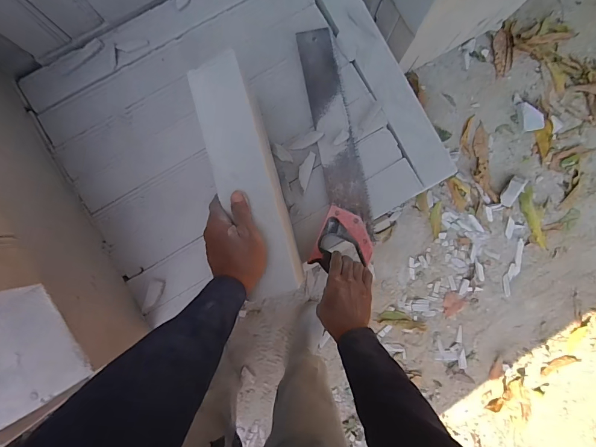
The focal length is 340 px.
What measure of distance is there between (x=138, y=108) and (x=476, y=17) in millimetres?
1153

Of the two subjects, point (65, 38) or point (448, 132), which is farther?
point (448, 132)

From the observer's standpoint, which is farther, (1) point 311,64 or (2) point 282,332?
(2) point 282,332

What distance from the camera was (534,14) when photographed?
1.297m

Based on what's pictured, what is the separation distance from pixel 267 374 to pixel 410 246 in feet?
2.256

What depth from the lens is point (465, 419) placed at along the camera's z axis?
4.097 ft

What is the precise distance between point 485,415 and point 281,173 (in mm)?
1245

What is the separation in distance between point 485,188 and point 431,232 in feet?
0.832

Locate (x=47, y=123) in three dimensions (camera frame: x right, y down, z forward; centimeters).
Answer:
(-48.5, -19.5, 69.8)

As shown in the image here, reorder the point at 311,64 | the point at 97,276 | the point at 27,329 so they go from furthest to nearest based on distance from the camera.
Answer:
the point at 311,64 > the point at 97,276 > the point at 27,329

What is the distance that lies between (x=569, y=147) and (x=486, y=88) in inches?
15.87

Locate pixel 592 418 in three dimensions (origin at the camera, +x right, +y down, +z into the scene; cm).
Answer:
(110.7, 73.2, 121.6)

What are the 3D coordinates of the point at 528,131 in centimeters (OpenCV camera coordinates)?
(87.6, -34.9, 124.0)

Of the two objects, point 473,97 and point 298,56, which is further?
point 473,97

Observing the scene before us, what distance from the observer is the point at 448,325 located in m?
1.216

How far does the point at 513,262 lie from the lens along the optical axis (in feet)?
4.014

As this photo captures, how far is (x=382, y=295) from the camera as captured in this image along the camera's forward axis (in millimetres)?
1230

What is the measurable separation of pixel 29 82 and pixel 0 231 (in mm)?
405

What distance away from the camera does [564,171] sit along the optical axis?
1.254 meters

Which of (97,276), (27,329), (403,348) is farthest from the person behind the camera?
(403,348)

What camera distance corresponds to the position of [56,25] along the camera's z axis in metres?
0.666

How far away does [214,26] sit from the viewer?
0.699m

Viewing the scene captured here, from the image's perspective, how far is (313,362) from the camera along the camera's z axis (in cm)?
79.8
